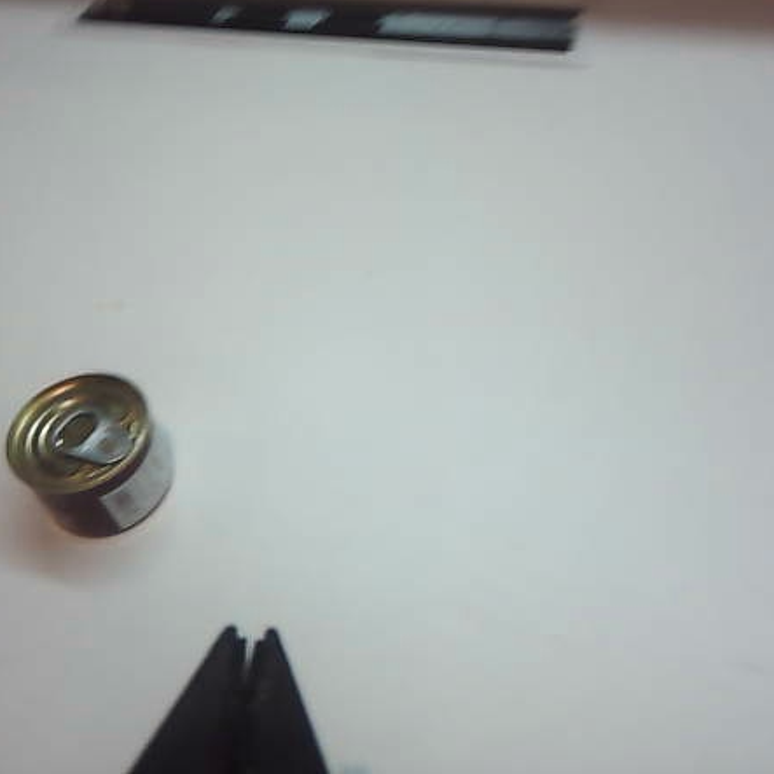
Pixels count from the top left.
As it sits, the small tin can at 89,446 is 1.5 in tall.
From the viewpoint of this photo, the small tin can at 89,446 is 11.7 in away.
